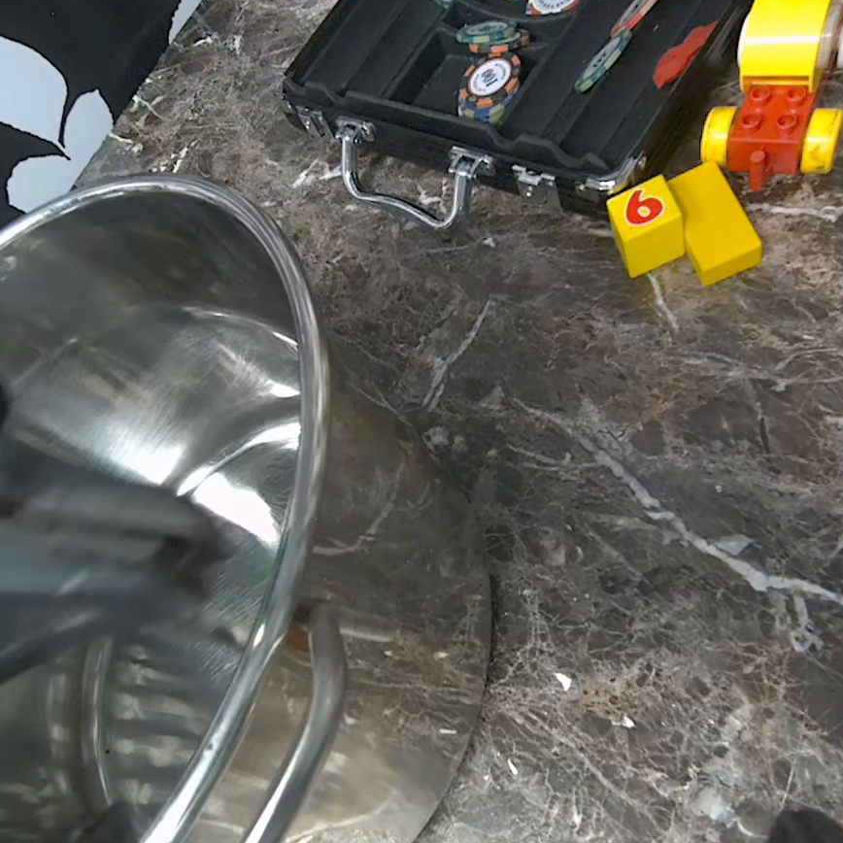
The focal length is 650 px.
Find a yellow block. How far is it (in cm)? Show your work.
Location: (719, 235)
Edges: (687, 172), (737, 272)
Size in pixels = sqrt((737 - 687)**2 + (272 - 172)**2) = 112 px
Physical size ~ 5.9 cm
Depth = focal length * physical size / size in pixels = 650 * 5.9 / 112 = 34.2 cm
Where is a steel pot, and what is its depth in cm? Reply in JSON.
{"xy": [136, 308], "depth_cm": 28.3}
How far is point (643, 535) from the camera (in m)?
0.294
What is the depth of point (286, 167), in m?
0.492
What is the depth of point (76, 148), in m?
0.649
